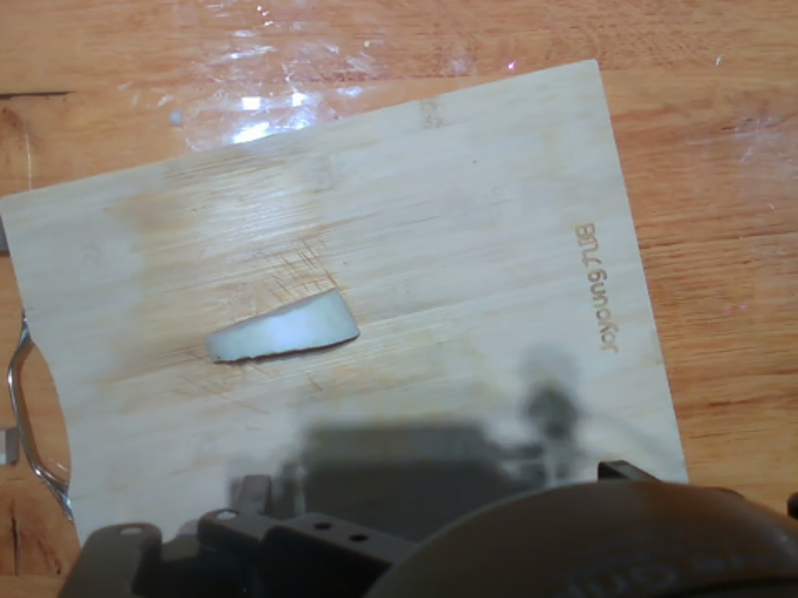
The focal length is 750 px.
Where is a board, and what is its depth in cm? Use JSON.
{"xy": [439, 205], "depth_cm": 40.7}
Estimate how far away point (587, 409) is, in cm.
40.8
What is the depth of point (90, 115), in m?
0.42
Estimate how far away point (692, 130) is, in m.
0.42
